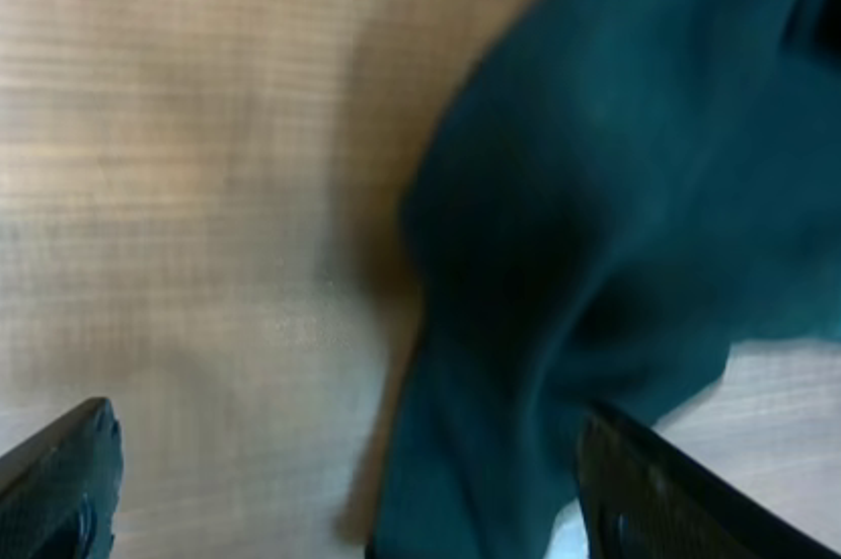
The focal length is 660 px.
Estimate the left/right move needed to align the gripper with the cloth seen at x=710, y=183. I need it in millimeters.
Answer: right 93 millimeters
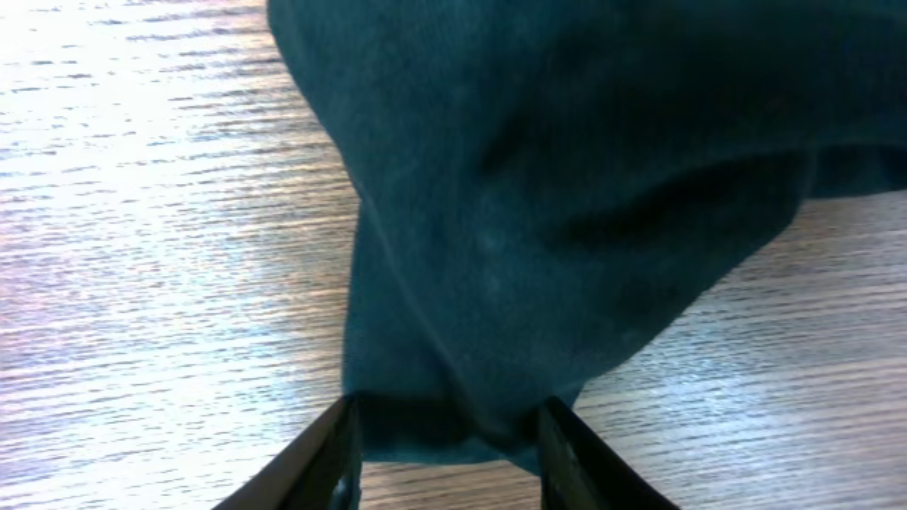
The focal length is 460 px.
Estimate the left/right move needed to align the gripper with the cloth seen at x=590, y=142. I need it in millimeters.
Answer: right 24 millimeters
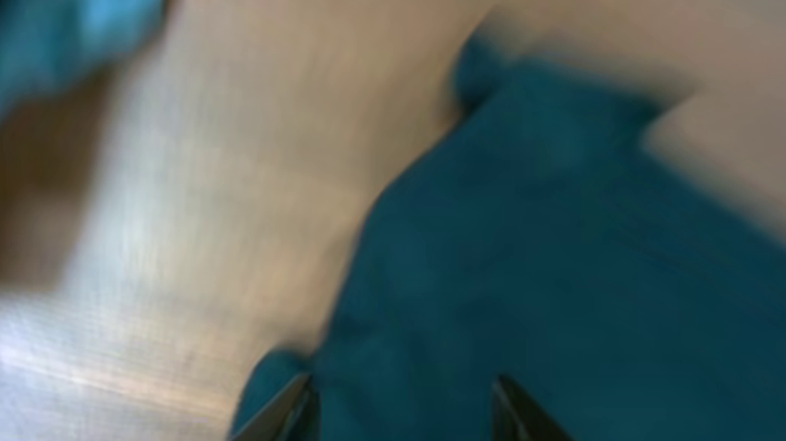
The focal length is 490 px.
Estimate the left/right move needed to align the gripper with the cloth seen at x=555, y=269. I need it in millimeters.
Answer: right 94 millimeters
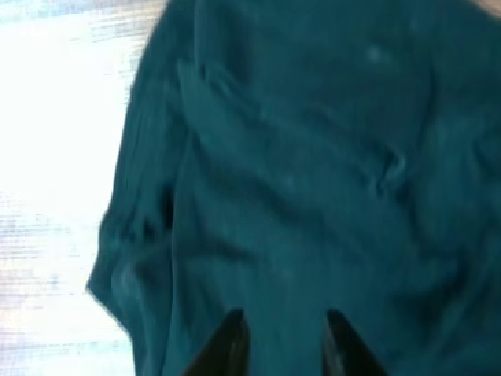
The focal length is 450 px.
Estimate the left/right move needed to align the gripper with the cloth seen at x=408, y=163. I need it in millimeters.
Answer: right 51 millimeters
